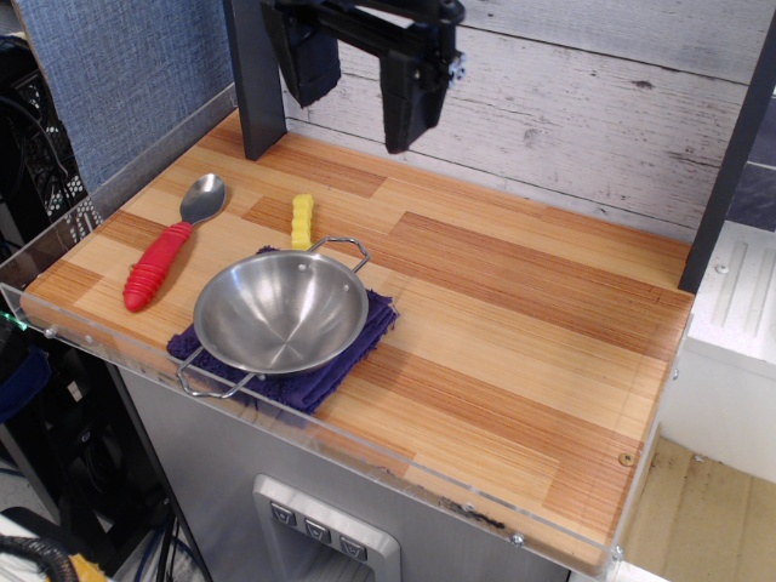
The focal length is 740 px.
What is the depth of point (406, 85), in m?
0.27
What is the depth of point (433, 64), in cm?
26.7
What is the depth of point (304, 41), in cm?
31.0
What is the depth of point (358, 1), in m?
0.26
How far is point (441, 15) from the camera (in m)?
0.25
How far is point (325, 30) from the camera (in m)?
0.30
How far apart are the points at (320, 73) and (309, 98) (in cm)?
1.2
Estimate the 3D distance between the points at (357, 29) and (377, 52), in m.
0.01
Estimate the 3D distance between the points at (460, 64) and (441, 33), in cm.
1.6
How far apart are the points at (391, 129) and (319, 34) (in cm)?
5.9
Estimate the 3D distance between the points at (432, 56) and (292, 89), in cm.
8.2
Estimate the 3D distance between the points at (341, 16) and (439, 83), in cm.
5.1
